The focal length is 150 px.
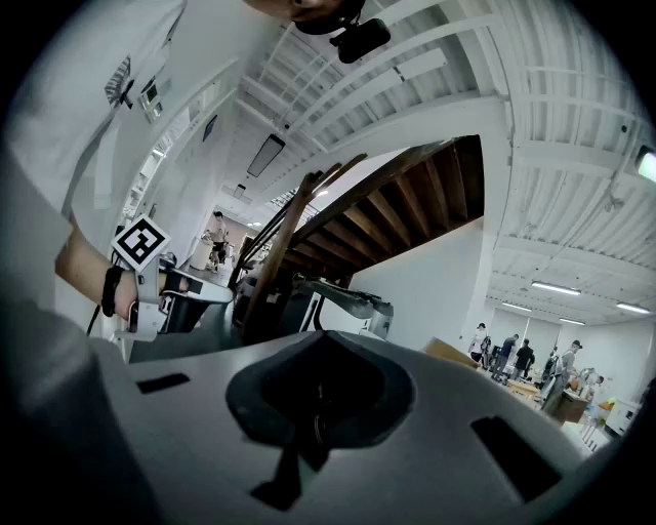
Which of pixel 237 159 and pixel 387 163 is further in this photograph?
pixel 237 159

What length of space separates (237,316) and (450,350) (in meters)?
2.612

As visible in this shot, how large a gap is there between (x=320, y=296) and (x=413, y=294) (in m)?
1.355

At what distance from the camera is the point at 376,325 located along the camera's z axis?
151.7cm

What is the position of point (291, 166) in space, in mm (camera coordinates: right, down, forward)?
(-603, -1520, 2279)

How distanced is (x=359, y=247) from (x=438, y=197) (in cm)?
106.1

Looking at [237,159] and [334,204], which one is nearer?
[334,204]

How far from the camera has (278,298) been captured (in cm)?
211.5

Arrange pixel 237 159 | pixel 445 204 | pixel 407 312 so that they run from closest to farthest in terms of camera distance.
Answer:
pixel 445 204 < pixel 407 312 < pixel 237 159

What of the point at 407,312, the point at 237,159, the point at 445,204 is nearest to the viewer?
the point at 445,204

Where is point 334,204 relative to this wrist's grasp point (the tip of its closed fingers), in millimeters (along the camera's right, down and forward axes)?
(67, -594, 1367)

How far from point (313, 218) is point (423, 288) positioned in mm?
1603

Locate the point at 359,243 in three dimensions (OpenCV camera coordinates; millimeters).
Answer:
(391, -203, 1938)

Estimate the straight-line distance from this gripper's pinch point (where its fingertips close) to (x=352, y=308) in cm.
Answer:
101.2

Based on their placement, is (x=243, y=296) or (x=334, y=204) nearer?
(x=334, y=204)

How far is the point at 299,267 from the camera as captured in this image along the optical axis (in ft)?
7.577

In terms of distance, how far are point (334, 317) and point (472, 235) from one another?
1936 mm

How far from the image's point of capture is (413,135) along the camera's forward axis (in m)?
0.893

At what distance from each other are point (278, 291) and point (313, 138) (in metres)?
1.932

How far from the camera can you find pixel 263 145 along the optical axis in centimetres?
146.4

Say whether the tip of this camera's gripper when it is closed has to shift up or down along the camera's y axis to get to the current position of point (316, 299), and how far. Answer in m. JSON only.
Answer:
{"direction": "down", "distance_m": 0.256}

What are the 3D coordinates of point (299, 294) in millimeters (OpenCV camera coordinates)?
(-241, 297, 1269)

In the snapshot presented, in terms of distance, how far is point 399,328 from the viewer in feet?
5.931

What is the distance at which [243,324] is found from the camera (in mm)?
1742

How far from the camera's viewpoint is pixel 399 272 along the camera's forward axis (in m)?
2.040

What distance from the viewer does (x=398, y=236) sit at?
6.099 feet

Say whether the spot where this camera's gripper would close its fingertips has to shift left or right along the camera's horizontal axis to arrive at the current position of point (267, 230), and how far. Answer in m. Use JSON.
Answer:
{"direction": "left", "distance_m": 1.055}
